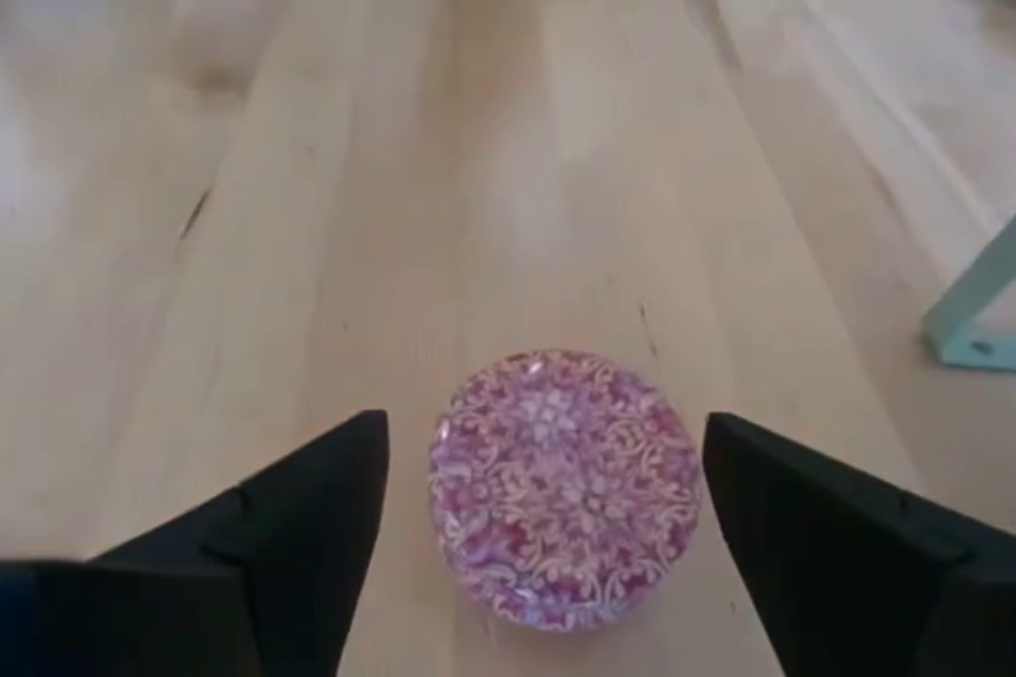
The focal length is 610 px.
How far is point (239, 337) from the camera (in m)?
0.199
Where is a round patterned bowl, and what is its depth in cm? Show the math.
Position in the image: (563, 450)
Edge pixels: (564, 352), (564, 630)
Size in the image = 630 - 352 = 278 px
True size ~ 6.2 cm
Depth = focal length * true size / size in the image = 610 * 6.2 / 278 = 13.6 cm
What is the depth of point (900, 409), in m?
0.199
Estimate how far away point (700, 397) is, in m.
0.196
